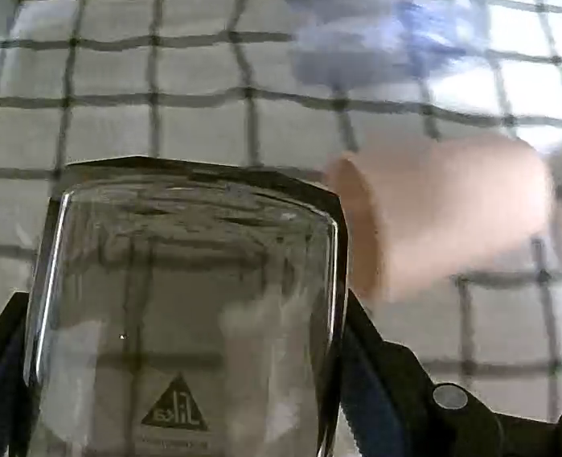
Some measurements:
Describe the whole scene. A pale peach, cup-shaped object lies on its side on a white cloth with a dark grid pattern. In front of it is a see-through piece with dark edges and a small triangular logo, with dark gripper parts beside it. A blurry, clear bluish object sits at the top.
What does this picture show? It shows a close view of a white cloth with dark grid lines, with a peach cup-like object lying on it and a clear, dark-edged piece in front.
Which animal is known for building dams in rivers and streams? The beaver is known for building dams.
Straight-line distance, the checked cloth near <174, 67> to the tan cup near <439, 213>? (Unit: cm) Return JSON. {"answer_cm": 19.4}
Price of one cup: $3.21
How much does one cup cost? One cup costs $3.21.
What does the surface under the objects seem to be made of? It seems to be made of fabric.
